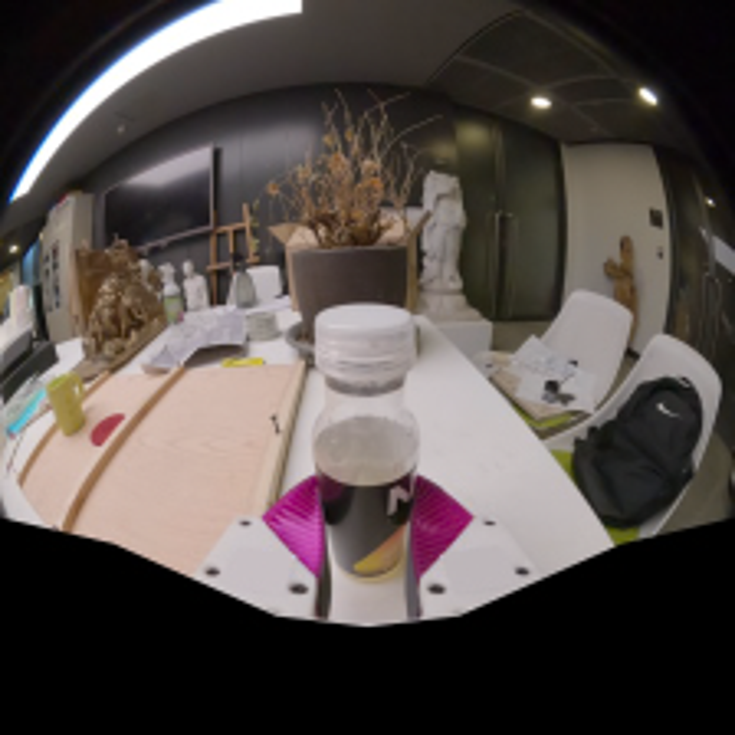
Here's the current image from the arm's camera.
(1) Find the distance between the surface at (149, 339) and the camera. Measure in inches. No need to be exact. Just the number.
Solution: 28
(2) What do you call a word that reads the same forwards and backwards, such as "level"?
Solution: A word that reads the same in both directions is called a palindrome.
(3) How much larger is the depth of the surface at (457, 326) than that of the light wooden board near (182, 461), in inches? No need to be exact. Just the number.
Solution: 67
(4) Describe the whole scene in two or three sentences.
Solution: A gripper with magenta fingers is at a bottle of dark liquid with a white cap, on a white table. A light wooden board, a yellow-green mug and a large pot of dried plants are also on the table. White statues, a wall-mounted screen and white chairs, one holding a black backpack, are around the room.
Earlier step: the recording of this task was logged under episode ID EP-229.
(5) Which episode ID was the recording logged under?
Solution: The recording was logged under episode ID EP-229.
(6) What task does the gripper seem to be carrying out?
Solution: Grasping a drink bottle
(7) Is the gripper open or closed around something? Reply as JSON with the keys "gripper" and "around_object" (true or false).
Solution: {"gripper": "closed", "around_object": true}
